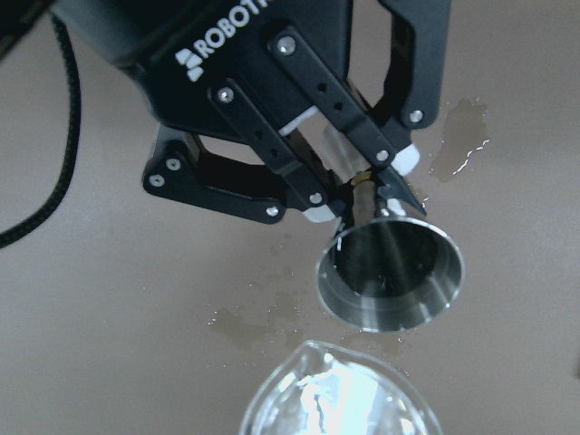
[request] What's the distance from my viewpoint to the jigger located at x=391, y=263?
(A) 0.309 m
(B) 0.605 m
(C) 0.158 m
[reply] (C)
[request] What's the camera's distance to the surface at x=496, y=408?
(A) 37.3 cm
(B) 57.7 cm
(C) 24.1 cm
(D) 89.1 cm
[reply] (A)
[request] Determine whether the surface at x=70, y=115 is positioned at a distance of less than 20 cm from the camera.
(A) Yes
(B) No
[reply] (B)
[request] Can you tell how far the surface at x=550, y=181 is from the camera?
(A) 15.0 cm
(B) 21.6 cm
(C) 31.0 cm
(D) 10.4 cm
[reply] (C)
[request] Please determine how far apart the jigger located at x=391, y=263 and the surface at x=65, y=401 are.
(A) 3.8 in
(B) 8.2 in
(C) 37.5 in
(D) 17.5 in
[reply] (D)
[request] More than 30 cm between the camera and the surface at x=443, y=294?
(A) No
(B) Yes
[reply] (A)
